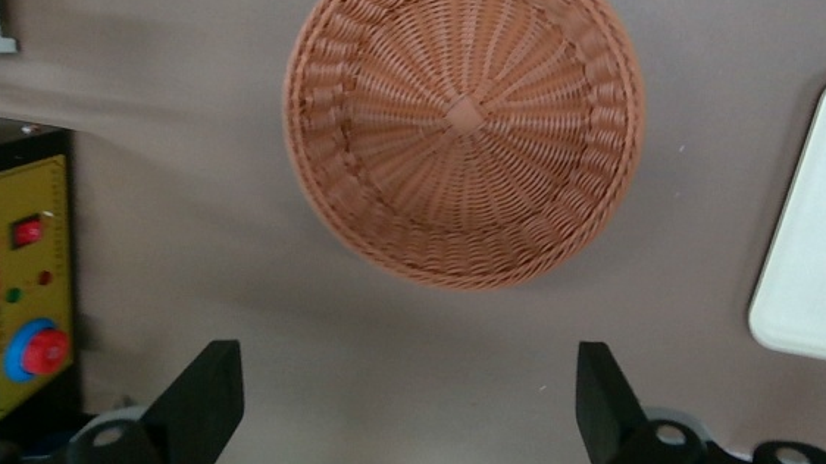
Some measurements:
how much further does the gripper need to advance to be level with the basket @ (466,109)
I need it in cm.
About 35.5 cm

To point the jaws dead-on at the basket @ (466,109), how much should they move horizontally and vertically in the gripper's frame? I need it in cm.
2.3 cm right, 4.6 cm up

